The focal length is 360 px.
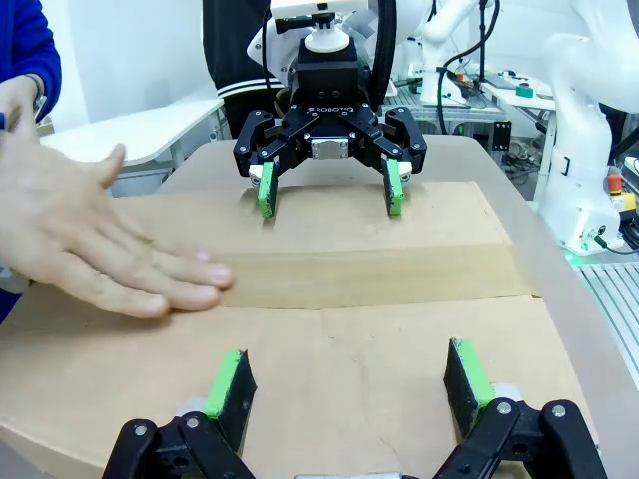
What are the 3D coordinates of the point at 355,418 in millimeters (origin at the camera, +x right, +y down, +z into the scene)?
(18, 70, 137)

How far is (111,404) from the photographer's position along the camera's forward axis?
14.2 centimetres

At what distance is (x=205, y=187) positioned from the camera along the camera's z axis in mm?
563

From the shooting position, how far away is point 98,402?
142mm

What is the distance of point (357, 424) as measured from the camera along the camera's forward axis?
13.4cm

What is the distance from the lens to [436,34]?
3.584ft

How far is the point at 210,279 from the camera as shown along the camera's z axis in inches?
9.11

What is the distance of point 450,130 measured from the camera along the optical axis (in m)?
1.198

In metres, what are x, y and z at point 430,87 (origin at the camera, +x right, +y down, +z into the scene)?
(0.438, -0.587, 1.194)

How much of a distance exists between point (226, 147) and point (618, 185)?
798 millimetres

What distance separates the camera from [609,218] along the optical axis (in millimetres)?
459

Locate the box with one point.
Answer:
(399, 330)
